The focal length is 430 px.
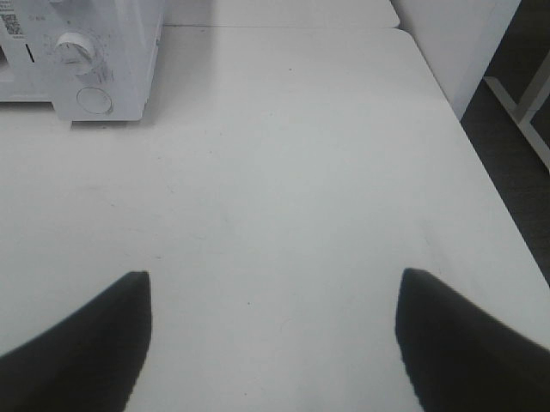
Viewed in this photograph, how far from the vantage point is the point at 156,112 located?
0.539m

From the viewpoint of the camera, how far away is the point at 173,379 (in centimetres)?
33.9

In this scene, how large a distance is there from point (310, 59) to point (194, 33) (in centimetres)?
18.5

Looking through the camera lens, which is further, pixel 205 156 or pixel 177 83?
pixel 177 83

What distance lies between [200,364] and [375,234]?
20.9 cm

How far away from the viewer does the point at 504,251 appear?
1.429 ft

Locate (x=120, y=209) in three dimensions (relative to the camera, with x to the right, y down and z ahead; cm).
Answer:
(-15.8, 2.1, 44.2)

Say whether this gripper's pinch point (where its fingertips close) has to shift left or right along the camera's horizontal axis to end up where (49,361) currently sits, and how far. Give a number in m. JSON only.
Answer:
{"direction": "left", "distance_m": 0.038}

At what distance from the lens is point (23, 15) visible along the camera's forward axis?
0.398 m

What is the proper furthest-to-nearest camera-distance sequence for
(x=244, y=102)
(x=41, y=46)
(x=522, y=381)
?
(x=244, y=102) > (x=41, y=46) > (x=522, y=381)

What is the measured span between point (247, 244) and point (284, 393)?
5.52 inches

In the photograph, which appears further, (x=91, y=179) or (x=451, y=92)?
(x=451, y=92)

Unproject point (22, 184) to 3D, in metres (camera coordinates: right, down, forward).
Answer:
(-0.265, -0.006, 0.456)

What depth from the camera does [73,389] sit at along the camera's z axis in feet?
0.246

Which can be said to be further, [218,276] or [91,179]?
[91,179]

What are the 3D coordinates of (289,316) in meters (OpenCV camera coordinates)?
(0.012, 0.111, 0.377)

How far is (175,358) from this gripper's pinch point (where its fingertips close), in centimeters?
26.5

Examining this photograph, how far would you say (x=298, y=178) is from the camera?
1.585 feet

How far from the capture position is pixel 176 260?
16.01 inches

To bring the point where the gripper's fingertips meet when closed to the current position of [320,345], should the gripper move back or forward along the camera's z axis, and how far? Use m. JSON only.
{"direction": "forward", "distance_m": 0.241}

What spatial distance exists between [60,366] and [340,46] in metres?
0.657

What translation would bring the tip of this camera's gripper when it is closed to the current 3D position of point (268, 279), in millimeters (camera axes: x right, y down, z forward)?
(-6, 52, 279)

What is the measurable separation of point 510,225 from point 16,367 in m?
0.485

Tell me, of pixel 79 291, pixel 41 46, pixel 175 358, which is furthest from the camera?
pixel 41 46

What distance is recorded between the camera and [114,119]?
49.8cm

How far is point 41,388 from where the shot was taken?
2.57 inches

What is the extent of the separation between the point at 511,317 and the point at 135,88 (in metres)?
0.435
